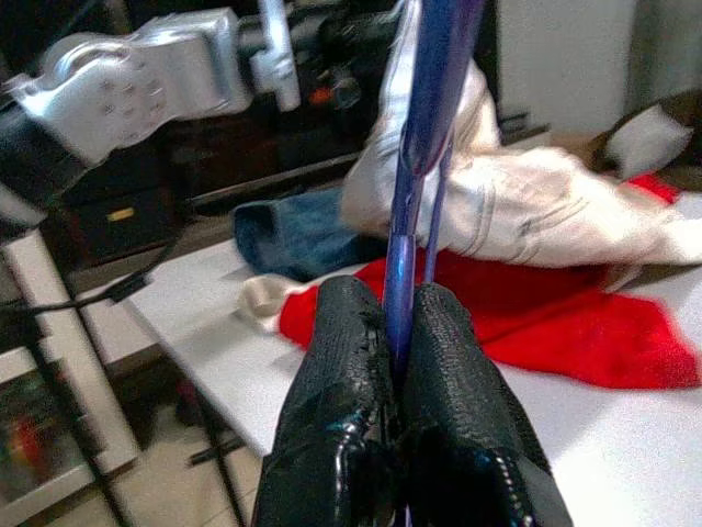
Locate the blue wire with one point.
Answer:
(429, 77)

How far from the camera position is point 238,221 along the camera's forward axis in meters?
0.650

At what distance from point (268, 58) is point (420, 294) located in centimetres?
24.5

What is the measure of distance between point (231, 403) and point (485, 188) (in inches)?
10.62

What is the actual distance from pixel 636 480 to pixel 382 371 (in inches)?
9.78

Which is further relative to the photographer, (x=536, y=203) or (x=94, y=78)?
(x=536, y=203)

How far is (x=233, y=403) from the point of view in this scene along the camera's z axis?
0.365m

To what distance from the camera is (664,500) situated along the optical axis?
225 mm

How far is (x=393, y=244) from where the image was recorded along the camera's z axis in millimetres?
86

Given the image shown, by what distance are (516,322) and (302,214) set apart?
1.175 ft

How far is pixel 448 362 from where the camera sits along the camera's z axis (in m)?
0.066

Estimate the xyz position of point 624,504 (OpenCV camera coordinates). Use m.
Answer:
(0.140, 0.124, 0.226)

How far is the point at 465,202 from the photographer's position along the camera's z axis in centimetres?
36.0

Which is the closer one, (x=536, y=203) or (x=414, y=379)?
(x=414, y=379)

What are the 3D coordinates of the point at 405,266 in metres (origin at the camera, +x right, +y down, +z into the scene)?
(0.010, 0.001, 0.082)

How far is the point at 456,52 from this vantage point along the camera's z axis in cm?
6.7

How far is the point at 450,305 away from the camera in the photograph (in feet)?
0.264

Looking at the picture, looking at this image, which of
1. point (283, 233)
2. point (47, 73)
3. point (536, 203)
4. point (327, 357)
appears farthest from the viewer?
point (283, 233)
